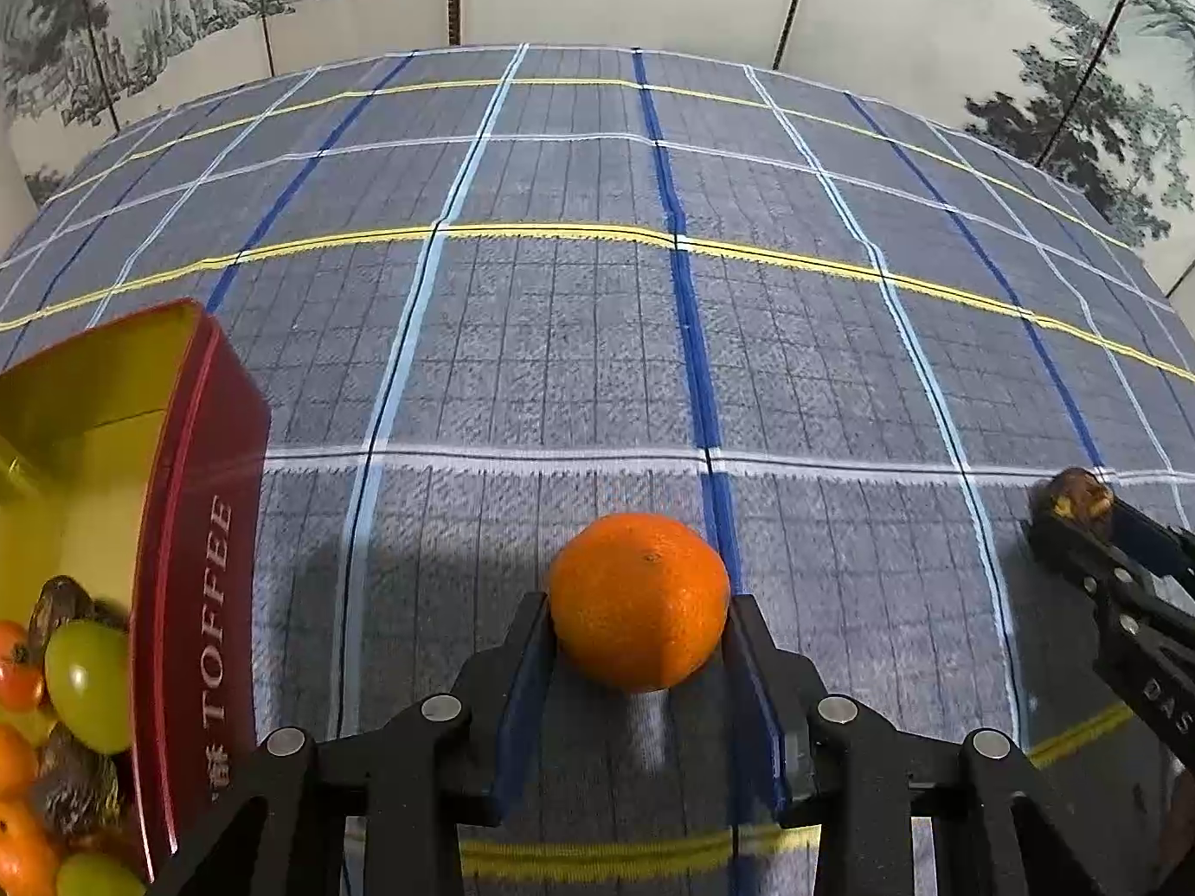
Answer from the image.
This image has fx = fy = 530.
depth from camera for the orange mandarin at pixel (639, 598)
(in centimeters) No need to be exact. 10
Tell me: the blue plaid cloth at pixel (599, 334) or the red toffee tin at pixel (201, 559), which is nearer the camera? red toffee tin
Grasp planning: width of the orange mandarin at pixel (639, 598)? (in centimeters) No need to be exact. 4
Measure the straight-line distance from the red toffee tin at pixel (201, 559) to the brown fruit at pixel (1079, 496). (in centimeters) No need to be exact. 28
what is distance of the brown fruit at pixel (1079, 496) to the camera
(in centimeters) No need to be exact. 15
